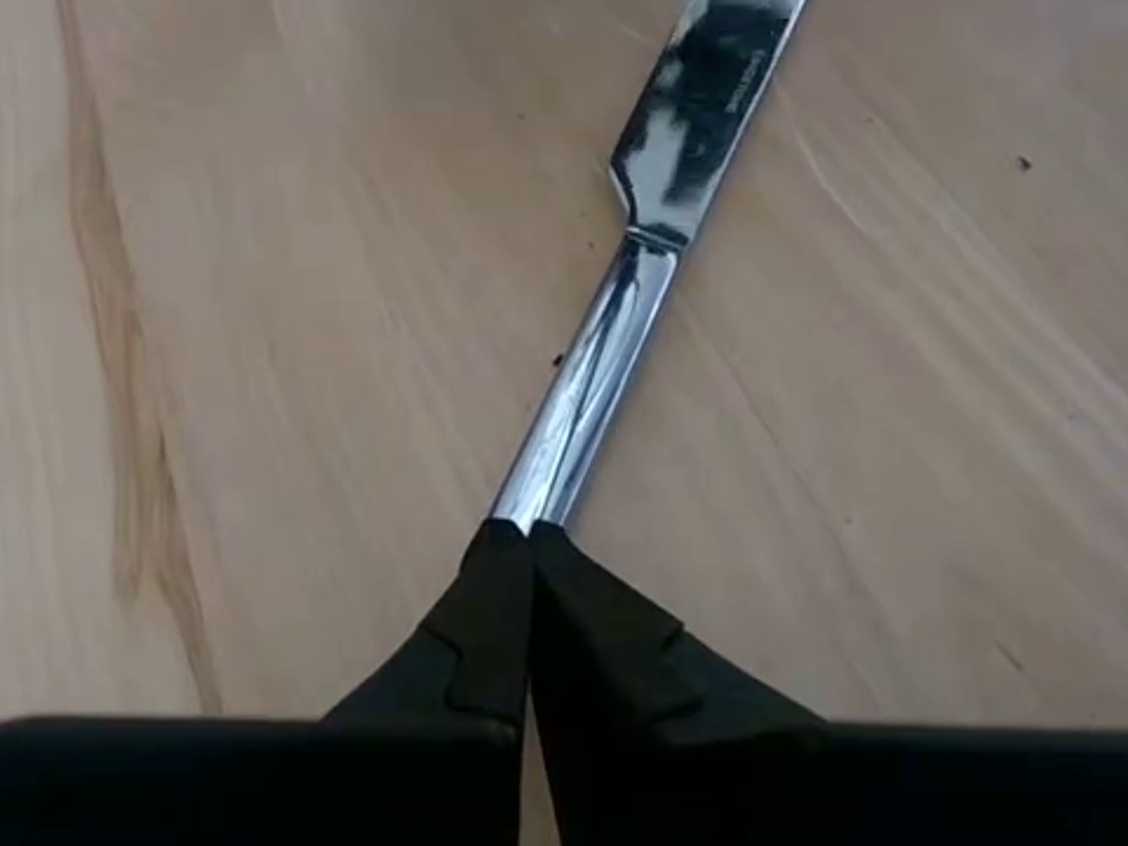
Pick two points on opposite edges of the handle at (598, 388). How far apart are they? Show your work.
Physical size: about 1.0 cm
Edge pixels: (560, 371), (620, 398)
Size in the image = sqrt((620 - 560)^2 + (398 - 371)^2) = 66 px
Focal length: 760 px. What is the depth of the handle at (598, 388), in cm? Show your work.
Distance from the camera = focal length * physical size / size in the image = 760 * 1.0 / 66 = 11.5 cm
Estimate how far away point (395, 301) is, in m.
0.130
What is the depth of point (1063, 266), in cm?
11.0
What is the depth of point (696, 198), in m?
0.125
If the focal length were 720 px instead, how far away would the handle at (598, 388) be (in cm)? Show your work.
Distance from the camera = focal length * physical size / size in the image = 720 * 1.0 / 66 = 10.9 cm
